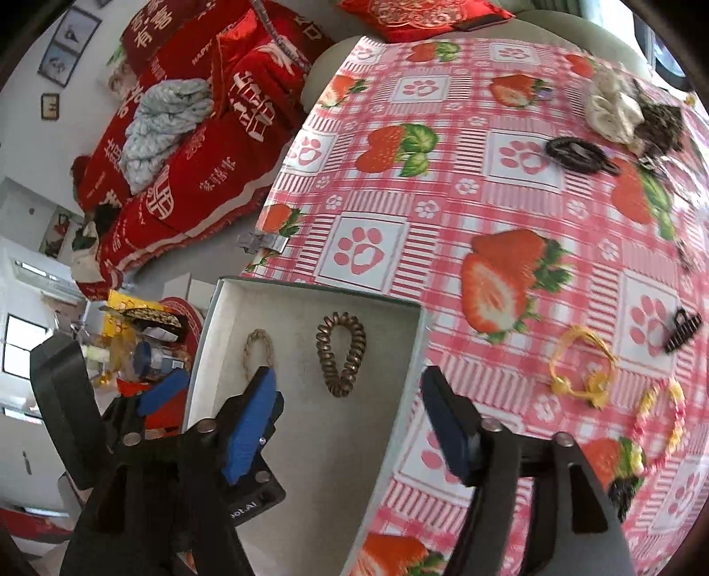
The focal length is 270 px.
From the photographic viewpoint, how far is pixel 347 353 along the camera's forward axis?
20.3cm

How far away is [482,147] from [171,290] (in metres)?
1.318

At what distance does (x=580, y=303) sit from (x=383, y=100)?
0.317 metres

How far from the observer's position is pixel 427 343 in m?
0.174

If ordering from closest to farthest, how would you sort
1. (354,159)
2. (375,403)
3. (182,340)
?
(375,403), (354,159), (182,340)

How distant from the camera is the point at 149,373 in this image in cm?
52.1

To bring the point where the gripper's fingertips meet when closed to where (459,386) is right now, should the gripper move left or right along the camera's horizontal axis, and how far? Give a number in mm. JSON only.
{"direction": "right", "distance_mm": 73}

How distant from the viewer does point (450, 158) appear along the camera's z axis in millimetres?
211

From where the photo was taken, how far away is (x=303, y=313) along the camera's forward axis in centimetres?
23.4

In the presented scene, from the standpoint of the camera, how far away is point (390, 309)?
0.596 feet

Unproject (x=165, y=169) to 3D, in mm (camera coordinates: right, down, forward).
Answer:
(-852, -624, 961)

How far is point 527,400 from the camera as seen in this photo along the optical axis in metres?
0.139

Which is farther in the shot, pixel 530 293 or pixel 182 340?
pixel 182 340

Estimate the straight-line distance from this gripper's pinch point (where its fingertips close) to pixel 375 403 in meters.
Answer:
0.066

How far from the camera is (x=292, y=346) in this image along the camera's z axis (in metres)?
0.229

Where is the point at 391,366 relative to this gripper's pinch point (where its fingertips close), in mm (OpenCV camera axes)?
(30, 8, 55)

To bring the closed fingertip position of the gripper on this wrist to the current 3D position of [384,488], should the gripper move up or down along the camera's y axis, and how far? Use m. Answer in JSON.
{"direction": "down", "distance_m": 0.087}

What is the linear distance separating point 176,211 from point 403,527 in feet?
4.524

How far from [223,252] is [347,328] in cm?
118.3

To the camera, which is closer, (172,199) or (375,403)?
(375,403)

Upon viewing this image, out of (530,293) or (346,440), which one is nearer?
(530,293)

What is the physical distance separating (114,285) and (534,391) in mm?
2619

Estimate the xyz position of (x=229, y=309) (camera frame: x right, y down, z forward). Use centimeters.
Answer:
(-12.6, 0.8, 27.2)

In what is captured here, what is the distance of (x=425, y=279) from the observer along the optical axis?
19.6 cm

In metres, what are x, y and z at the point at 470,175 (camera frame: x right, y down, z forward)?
(0.106, -0.109, 0.199)

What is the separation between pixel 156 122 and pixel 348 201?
134.9cm

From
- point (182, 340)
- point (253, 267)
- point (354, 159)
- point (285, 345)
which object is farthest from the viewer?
point (182, 340)
